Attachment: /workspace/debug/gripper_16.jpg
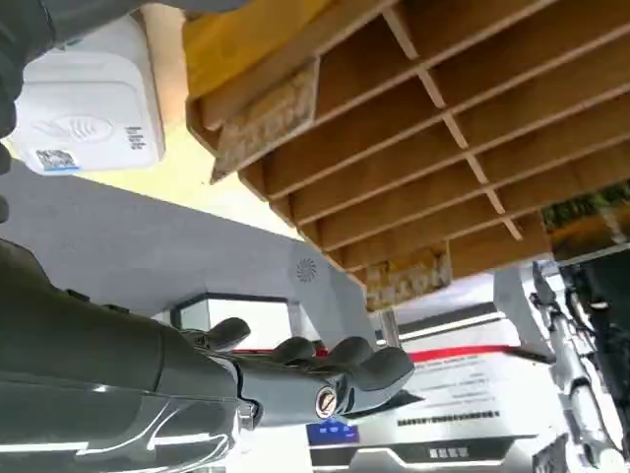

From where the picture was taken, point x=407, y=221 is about twenty-five centimetres away.
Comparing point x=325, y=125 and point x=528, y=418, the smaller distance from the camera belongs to point x=325, y=125.
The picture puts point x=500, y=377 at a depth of six hundred ninety-three centimetres.
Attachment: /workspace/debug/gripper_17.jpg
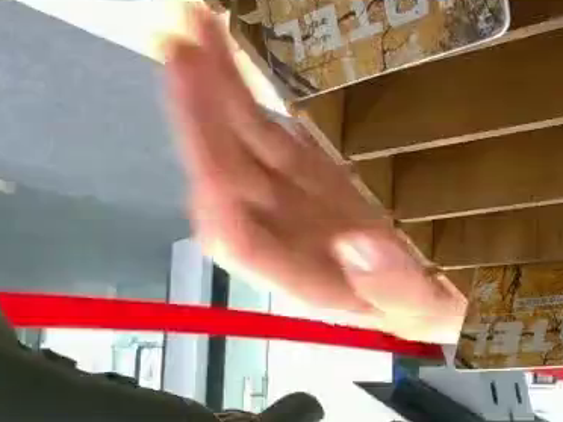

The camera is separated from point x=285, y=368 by three hundred thirty-seven centimetres.
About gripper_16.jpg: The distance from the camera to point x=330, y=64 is nineteen centimetres.
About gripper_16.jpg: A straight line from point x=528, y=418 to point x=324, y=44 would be seven hundred seventy-seven centimetres long.
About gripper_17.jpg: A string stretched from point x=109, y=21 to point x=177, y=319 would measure eighty centimetres.
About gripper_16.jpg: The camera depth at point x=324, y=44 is sixteen centimetres.
